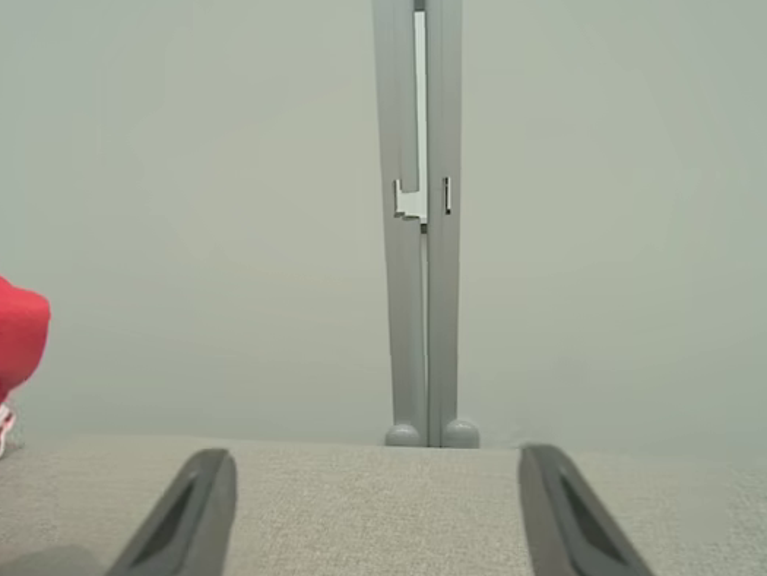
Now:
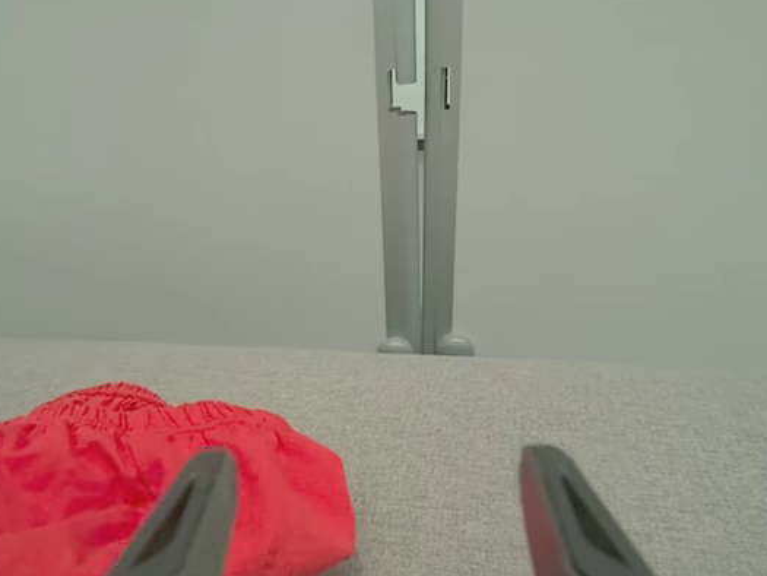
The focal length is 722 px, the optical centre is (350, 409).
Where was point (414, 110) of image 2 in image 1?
[417, 215]
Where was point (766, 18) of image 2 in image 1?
[740, 132]
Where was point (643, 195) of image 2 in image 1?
[634, 291]
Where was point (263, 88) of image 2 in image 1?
[277, 198]
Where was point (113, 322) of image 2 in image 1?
[129, 413]
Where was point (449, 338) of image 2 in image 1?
[454, 424]
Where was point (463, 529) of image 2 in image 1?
out of view
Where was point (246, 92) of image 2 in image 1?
[260, 202]
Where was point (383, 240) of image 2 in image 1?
[390, 335]
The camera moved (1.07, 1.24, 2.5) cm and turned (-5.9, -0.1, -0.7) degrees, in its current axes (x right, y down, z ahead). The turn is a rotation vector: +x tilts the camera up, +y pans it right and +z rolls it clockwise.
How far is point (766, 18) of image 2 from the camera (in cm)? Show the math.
Same point in image 1: (740, 132)
Lens distortion: too large to triangulate
Depth ~ 52.2 cm
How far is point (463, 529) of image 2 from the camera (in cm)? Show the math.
Same point in image 1: out of view, so can't triangulate
Depth ~ 27.2 cm
